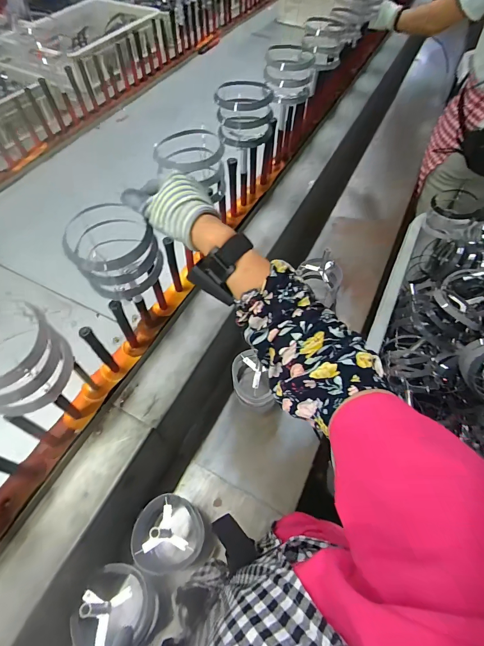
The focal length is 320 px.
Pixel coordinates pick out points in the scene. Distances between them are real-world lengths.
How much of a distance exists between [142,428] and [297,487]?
339mm

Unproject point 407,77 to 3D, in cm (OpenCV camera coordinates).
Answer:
(103.6, -153.9, 202.9)

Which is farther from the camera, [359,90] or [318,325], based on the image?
[359,90]

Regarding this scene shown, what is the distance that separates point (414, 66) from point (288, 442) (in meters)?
2.453

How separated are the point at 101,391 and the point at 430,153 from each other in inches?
57.13

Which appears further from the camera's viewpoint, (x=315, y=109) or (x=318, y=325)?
(x=315, y=109)

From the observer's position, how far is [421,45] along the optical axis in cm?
195.4

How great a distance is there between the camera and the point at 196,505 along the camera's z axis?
649mm

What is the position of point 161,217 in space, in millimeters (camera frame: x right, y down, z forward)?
(-94, -123, 377)

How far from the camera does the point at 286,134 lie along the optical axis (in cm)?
91.8

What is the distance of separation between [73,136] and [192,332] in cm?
83.4

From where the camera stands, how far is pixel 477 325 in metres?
0.653

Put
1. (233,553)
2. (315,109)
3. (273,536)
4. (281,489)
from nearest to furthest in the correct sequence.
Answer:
(233,553) → (273,536) → (281,489) → (315,109)

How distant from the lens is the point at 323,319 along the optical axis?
1.124 feet

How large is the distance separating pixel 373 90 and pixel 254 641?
1.683 metres

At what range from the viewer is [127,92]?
1.179 metres

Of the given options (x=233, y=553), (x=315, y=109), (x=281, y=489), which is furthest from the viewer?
(x=315, y=109)

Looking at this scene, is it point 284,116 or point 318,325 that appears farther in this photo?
point 284,116

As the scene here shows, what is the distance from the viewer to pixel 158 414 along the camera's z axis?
0.563 meters

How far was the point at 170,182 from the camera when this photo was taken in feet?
1.234

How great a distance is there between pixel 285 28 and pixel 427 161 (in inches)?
41.44

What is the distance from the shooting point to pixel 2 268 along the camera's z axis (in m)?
0.728

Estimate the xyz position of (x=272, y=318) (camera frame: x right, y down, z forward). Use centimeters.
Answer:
(3.2, -0.5, 34.6)
